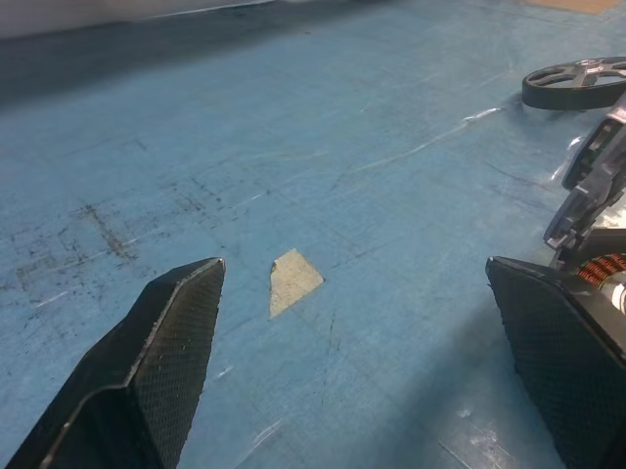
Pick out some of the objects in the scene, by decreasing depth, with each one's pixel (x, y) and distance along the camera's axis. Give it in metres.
black spoked wheel: [594, 83]; 0.268 m
copper wire coil: [596, 271]; 0.130 m

